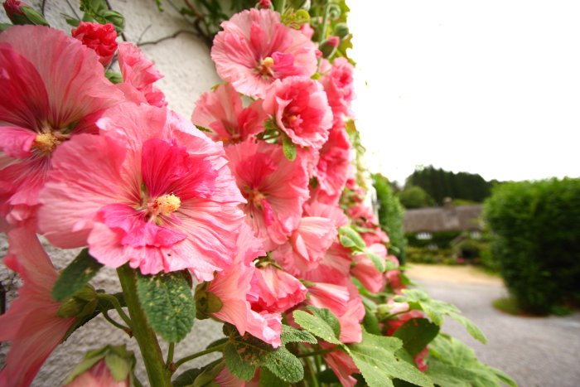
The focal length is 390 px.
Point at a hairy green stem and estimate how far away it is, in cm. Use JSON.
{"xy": [199, 355], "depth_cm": 22.4}
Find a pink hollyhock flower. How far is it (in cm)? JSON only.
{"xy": [145, 195], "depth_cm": 21.1}
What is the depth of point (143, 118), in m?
0.205
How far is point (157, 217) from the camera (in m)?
0.210
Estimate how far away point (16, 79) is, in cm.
20.3
